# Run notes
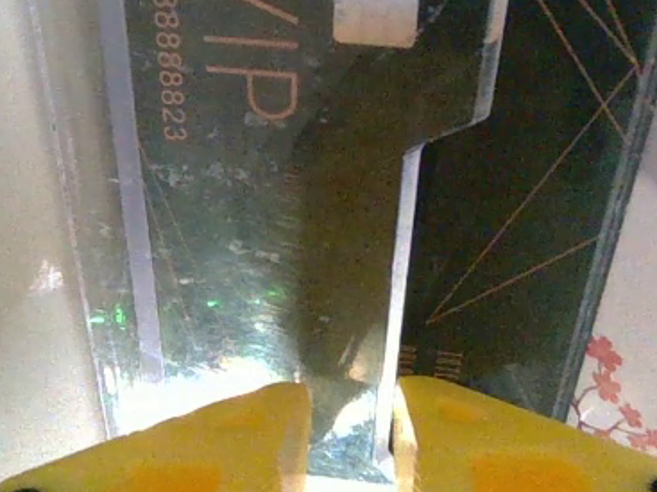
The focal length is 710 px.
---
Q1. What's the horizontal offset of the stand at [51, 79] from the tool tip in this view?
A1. 3.4 cm to the left

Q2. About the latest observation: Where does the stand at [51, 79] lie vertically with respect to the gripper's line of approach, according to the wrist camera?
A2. 4.5 cm up

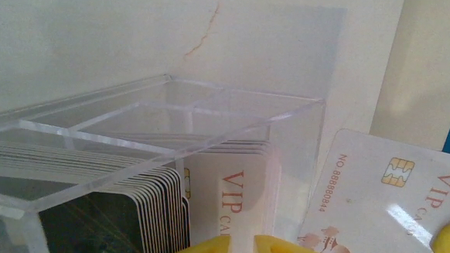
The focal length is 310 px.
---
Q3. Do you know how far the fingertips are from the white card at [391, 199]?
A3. ~7.7 cm

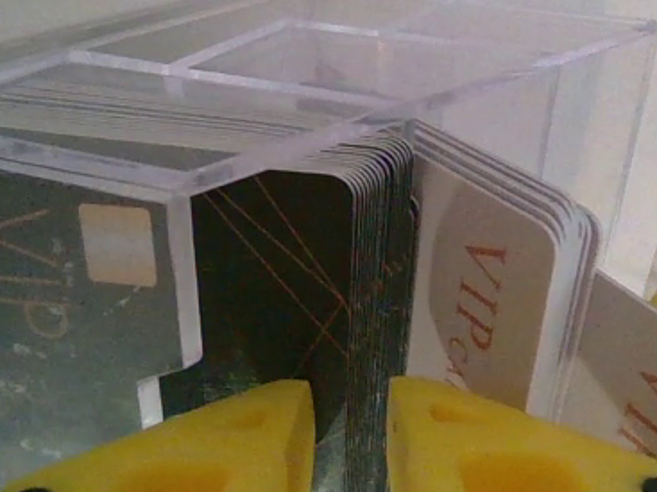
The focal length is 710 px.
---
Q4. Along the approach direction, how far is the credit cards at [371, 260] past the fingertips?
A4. ~0.5 cm

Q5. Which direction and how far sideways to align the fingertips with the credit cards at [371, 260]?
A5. 0.3 cm to the right

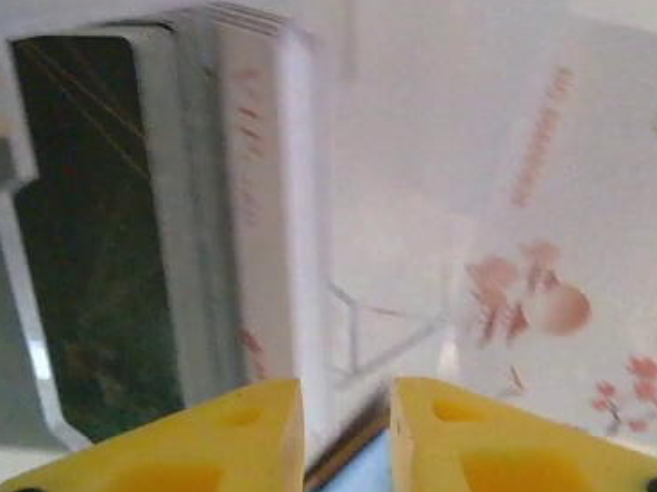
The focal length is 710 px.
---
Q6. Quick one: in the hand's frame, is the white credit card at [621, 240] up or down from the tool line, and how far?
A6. 0.3 cm up

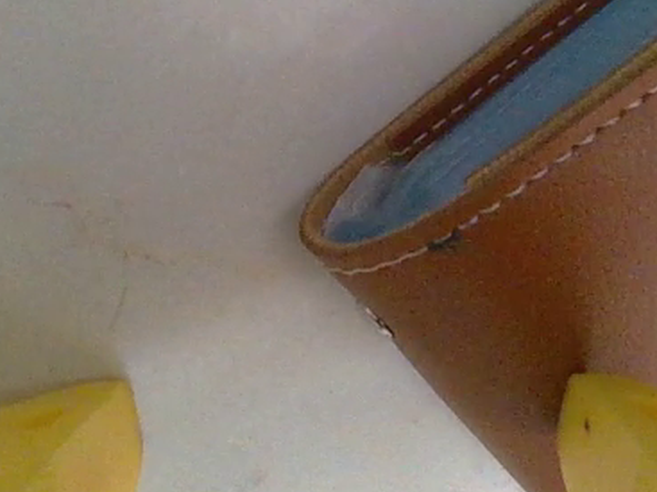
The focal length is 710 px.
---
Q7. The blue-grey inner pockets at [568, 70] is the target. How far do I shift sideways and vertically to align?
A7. 2.7 cm to the right / 4.4 cm up

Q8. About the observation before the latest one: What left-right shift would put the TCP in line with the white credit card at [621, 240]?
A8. 4.9 cm to the right

